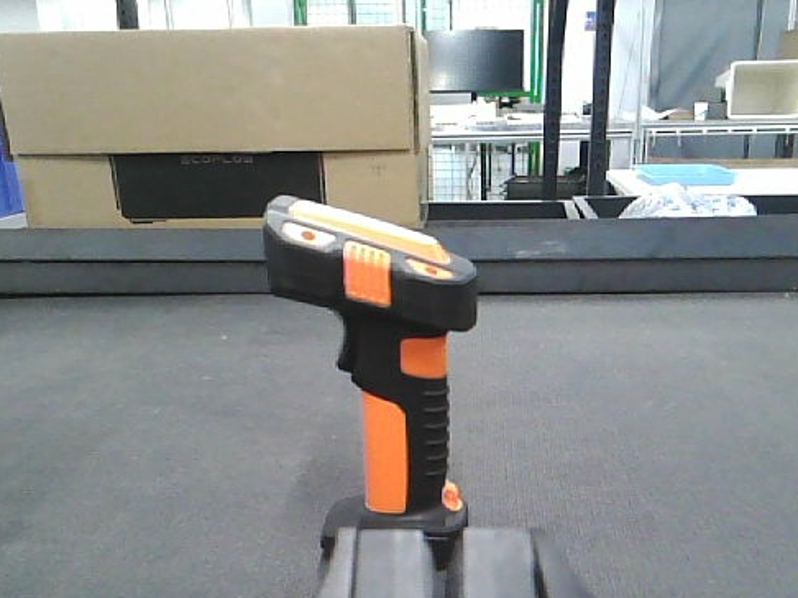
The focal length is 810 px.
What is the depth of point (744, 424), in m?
0.585
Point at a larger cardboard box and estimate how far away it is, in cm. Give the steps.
Location: (214, 124)
Endpoints: (7, 132), (428, 126)
Apparent size = √((428 − 7)² + (132 − 126)²) = 421 px
True size ≈ 49.4 cm
Distance = focal length × true size / apparent size = 810 × 49.4 / 421 = 95.0 cm
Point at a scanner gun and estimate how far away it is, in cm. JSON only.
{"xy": [385, 370], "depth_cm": 39.3}
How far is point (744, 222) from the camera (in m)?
0.922
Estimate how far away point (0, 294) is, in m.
1.008
